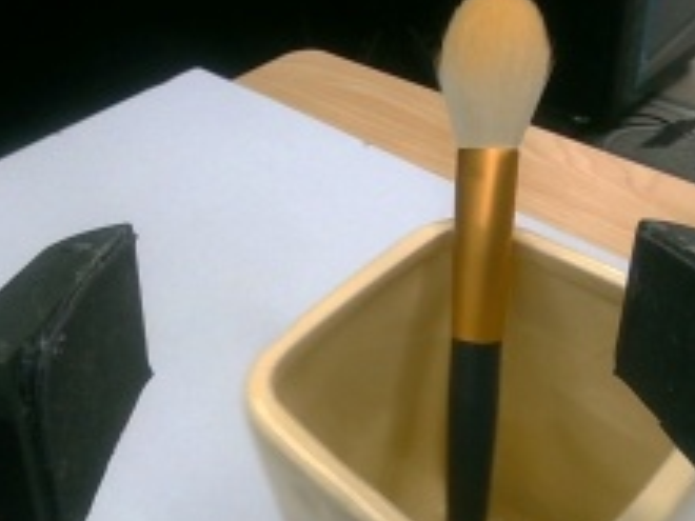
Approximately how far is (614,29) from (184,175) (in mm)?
1222

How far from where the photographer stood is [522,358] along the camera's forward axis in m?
0.19

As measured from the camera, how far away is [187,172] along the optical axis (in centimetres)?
43.0

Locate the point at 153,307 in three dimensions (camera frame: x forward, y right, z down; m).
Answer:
(0.339, -0.097, 0.024)

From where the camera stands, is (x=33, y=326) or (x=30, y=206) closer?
(x=33, y=326)

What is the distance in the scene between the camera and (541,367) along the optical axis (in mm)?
184

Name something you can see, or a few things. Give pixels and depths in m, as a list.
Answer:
- makeup brush (484,247): 0.165 m

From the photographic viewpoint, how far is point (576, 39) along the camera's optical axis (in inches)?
56.82

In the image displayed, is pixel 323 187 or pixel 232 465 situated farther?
pixel 323 187

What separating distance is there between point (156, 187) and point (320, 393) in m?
0.29

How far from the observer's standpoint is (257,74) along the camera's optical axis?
1.874ft

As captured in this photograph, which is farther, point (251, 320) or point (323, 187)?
point (323, 187)

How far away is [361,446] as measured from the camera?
0.632 feet

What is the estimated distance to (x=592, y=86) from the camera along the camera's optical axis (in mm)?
1509

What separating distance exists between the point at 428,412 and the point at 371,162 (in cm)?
22.9

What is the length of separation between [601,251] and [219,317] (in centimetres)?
18.5

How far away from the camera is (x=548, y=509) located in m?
0.21

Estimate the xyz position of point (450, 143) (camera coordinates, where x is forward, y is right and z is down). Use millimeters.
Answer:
(454, 67, -76)
